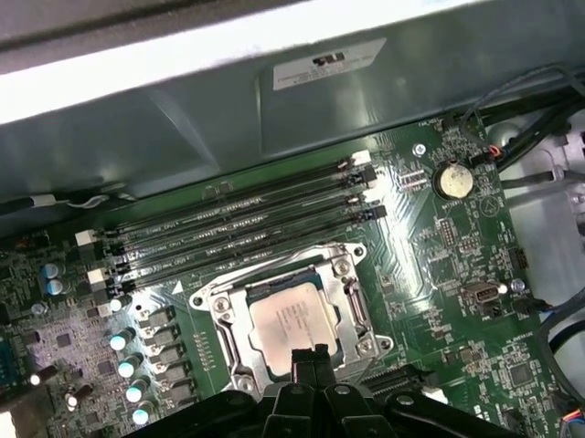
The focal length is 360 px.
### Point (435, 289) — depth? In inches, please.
Around 8.4 inches.

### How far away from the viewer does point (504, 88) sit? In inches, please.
Around 7.0 inches.

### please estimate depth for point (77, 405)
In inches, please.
Around 7.3 inches.

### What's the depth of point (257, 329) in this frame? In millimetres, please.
Around 196 millimetres.

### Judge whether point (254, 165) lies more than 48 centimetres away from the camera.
No.

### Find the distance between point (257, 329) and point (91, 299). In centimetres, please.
Around 9.2 centimetres.

